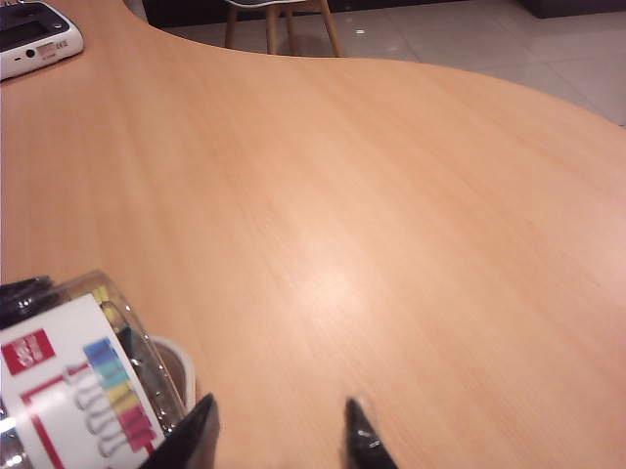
(1) Does the camera see the jar located at [78, 386] from a shorter distance than the point at [392, 296]? (Y/N)
Solution: Y
(2) Guess how far the point at [25, 374] is from the lens. [inches] Tell me briefly.
Solution: Around 6.1 inches.
(3) How far from the camera would you say the point at [264, 32] is (inches)? Answer in a sentence.
Solution: The depth is 109.2 inches.
(4) Is the point at [511, 212] located more distant from the camera compared to the point at [486, 431]? (Y/N)
Solution: Y
(5) Range to the point at [115, 354] (inches)? Tell me briefly.
Solution: Looks like 6.5 inches.
(6) I need to know: is the point at [209, 378] over 19 inches from the camera? (Y/N)
Solution: N
(7) Could you tell me how far apart the jar located at [78, 386] and the point at [25, 374] really are (inches)? Tell me briefly.
Solution: Around 0.7 inches, point to point.
